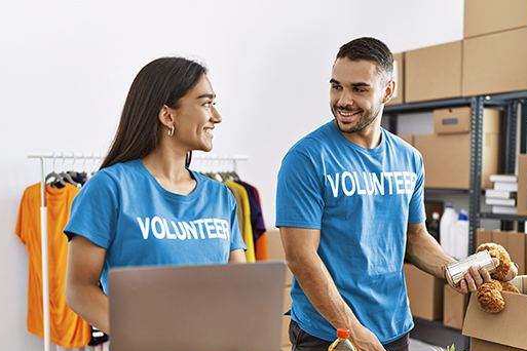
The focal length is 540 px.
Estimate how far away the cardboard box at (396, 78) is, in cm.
362.1
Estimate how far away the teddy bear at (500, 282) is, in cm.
140.7
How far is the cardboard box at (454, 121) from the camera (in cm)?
329.5
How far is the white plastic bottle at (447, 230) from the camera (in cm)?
348.8
